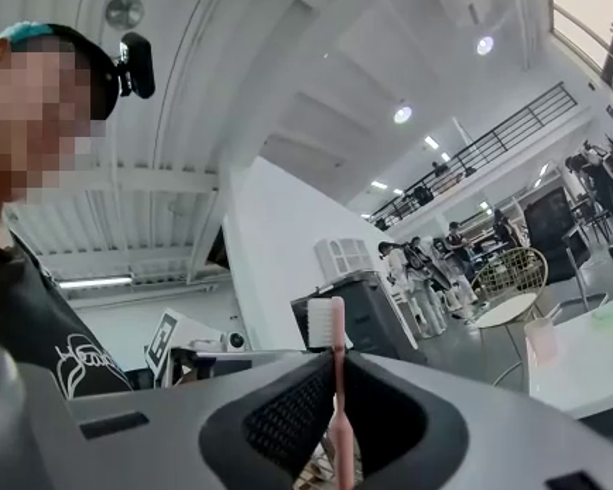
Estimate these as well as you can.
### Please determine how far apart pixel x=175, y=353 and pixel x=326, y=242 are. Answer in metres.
Roughly 2.97 m.

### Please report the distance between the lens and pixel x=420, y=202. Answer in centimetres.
Roughly 585 cm.

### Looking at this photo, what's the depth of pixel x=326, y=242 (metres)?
Roughly 3.12 m.

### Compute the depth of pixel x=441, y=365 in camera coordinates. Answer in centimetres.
Roughly 152 cm.

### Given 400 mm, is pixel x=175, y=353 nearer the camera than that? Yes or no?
Yes.

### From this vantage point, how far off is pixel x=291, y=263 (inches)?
Roughly 110 in.

